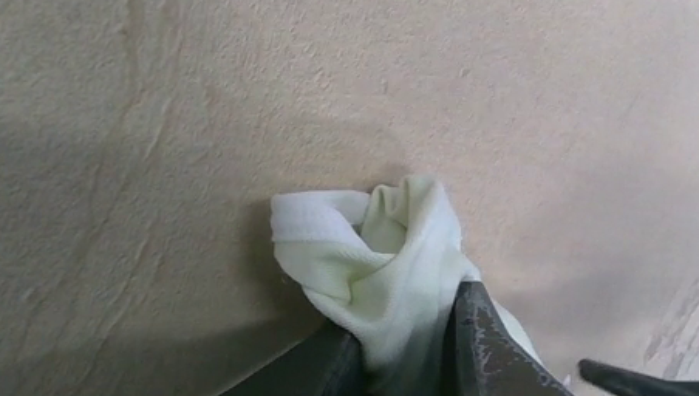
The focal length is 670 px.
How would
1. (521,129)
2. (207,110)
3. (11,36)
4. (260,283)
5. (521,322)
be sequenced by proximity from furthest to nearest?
(521,322)
(521,129)
(260,283)
(207,110)
(11,36)

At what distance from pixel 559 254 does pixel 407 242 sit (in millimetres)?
96

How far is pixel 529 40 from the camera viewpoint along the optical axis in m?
0.17

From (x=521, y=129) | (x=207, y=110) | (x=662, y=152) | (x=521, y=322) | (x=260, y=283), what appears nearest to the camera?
(x=207, y=110)

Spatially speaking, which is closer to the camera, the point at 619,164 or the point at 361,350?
the point at 361,350

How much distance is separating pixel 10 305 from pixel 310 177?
5.5 cm

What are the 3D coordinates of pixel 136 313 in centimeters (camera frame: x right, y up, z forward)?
(-3.6, -2.0, 12.3)

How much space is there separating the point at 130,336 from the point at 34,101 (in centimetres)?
4.4

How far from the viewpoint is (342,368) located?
0.320 feet

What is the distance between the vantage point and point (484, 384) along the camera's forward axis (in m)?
0.09

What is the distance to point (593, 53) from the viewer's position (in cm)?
18.6

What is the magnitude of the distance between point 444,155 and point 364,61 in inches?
1.42

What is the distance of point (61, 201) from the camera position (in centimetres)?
10.9

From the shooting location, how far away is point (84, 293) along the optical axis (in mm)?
116

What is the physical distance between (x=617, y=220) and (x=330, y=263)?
0.466 feet

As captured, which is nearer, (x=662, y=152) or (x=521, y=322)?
(x=521, y=322)

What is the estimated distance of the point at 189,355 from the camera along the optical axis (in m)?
0.13

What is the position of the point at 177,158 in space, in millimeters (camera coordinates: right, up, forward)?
(-28, 7, 118)

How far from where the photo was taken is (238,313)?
13.7 centimetres

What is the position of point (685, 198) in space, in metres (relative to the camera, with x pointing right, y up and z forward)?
(0.145, -0.001, 0.268)

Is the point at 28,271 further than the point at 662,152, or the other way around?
the point at 662,152

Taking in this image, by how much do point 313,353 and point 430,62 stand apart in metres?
0.07

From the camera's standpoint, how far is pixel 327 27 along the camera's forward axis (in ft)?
0.41
